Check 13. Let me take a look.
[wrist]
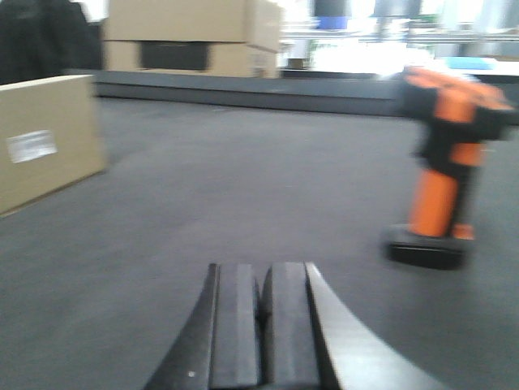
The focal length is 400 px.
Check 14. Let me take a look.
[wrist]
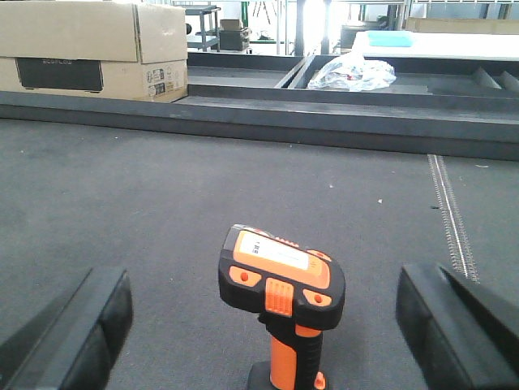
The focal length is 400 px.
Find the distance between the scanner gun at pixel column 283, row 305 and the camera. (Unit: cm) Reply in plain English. 30.3 cm.
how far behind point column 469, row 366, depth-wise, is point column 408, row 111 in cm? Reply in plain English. Something like 99.2 cm.
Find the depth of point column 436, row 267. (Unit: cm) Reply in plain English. I'd estimate 10.5 cm.
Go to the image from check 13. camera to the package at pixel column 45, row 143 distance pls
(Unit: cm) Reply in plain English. About 53.9 cm.
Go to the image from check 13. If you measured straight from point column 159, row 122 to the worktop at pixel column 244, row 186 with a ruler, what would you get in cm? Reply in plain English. It's about 45.4 cm.
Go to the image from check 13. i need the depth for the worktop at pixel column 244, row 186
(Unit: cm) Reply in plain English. Looks like 59.8 cm.
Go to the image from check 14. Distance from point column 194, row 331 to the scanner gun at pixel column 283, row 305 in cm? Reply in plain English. It's about 21.3 cm.
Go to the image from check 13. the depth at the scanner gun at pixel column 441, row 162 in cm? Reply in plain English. 36.4 cm.
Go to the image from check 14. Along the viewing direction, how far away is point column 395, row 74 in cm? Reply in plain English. The depth is 183.7 cm.
